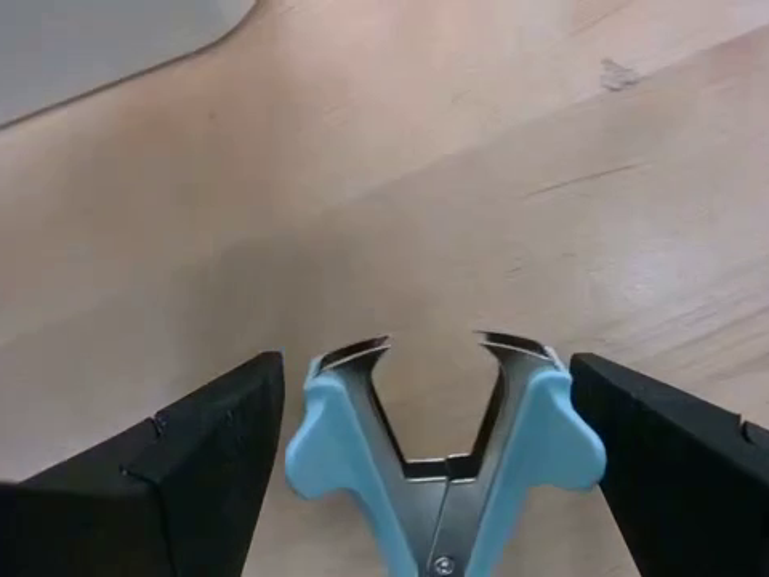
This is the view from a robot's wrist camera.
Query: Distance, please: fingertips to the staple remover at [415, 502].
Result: 2.3 centimetres
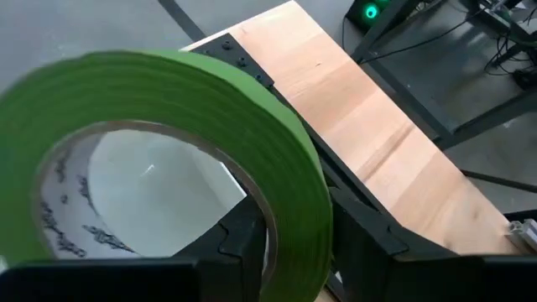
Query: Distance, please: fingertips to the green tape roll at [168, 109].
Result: 6.1 centimetres
